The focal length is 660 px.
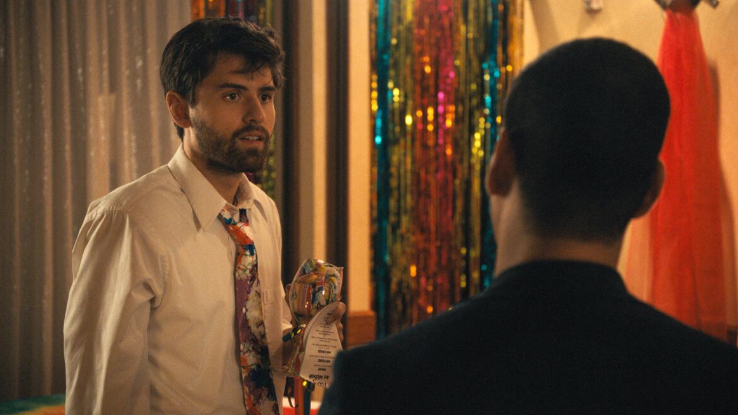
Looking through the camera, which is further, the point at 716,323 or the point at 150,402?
the point at 716,323

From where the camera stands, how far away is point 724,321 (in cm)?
215

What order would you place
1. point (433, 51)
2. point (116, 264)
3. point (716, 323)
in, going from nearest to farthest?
point (116, 264) → point (716, 323) → point (433, 51)

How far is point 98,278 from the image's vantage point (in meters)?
1.30

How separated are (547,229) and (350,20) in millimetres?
2444

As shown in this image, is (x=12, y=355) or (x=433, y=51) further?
(x=433, y=51)

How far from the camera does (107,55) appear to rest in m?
2.70

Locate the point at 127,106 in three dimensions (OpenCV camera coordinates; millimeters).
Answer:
(-999, -417, 2738)

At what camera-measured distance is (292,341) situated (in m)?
1.44

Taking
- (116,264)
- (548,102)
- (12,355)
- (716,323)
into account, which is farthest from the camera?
(12,355)

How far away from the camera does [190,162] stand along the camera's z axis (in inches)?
58.7

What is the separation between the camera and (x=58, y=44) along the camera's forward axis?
2.63 meters

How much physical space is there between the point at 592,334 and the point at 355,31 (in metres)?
2.53

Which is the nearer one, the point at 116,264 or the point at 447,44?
the point at 116,264

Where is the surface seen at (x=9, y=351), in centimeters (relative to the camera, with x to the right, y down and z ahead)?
(-140, 56, 258)

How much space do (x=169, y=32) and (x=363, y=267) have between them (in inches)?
51.6

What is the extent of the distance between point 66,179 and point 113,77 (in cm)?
46

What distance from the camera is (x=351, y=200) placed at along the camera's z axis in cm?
291

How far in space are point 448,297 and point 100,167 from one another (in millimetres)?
1665

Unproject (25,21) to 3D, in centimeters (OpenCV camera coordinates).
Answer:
(-134, -73, 258)

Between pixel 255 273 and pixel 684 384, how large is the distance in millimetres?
1097

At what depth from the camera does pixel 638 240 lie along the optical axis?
2.30m

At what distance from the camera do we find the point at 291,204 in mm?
2865
